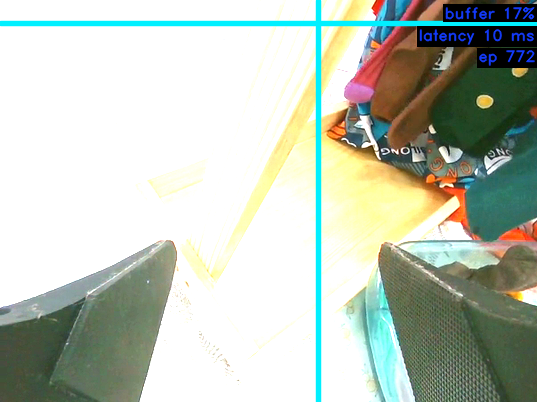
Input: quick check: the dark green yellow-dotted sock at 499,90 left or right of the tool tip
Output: right
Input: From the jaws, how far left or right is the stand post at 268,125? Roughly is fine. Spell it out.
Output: left: four millimetres
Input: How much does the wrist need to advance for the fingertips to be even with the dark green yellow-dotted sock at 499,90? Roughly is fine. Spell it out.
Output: two hundred eighty millimetres
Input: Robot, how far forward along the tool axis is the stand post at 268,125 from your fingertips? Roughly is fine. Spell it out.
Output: sixty-six millimetres
